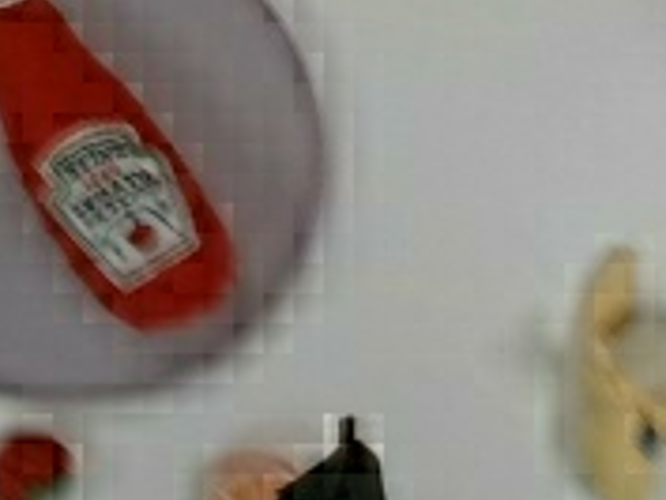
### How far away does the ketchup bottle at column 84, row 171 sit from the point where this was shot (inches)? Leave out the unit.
21.7

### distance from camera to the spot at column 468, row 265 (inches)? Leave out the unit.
24.0

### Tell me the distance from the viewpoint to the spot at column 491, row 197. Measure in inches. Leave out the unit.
24.1

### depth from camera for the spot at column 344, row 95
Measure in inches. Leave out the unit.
24.1

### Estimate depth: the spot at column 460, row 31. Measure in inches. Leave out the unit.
24.3

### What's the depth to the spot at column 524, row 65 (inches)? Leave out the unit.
24.3

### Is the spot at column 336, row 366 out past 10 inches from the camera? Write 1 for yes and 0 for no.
1

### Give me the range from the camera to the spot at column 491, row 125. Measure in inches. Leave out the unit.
24.2

